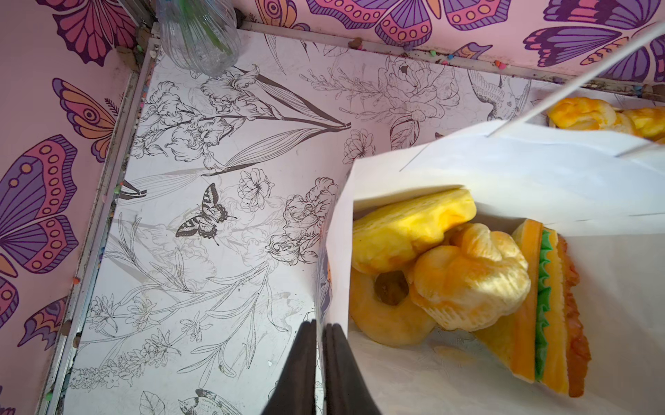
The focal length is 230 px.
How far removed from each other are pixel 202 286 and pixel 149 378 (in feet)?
0.434

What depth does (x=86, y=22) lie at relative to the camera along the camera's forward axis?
34.9 cm

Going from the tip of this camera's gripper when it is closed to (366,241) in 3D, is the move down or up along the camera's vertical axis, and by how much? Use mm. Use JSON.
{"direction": "up", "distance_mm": 22}

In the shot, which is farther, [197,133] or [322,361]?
[197,133]

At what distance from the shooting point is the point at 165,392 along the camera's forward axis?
0.322 metres

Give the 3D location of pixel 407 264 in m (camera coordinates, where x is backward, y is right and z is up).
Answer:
(-0.200, 0.071, -0.049)

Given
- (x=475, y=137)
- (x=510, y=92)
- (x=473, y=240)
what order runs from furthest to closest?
(x=510, y=92), (x=473, y=240), (x=475, y=137)

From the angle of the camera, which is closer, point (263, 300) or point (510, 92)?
point (263, 300)

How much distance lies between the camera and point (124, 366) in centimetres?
32.5

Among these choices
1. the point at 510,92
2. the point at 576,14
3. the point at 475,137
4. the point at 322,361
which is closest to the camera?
the point at 322,361

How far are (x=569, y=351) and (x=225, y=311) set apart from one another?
0.362 metres

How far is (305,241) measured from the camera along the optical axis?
355 millimetres

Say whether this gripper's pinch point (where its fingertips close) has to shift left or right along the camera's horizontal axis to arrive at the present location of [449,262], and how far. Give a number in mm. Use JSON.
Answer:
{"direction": "right", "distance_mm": 91}

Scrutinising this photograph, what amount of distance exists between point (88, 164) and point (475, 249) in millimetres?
540

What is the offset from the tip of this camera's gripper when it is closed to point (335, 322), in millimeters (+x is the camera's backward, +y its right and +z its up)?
(2, 4, 6)

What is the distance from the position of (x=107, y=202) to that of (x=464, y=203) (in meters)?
0.499

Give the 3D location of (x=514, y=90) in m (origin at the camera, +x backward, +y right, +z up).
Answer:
(-0.401, 0.326, 0.183)

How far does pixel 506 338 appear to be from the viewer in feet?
0.571

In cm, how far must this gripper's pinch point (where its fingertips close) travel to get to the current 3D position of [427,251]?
12.1

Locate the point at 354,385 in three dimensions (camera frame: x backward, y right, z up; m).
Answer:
(-0.064, 0.008, -0.047)

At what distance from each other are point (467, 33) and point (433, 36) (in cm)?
5.0

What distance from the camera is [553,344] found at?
0.161 metres

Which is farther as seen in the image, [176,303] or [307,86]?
[307,86]

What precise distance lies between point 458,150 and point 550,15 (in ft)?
1.308

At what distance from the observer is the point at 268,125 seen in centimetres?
37.8

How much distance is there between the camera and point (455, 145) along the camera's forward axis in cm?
10.5

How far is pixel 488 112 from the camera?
15.53 inches
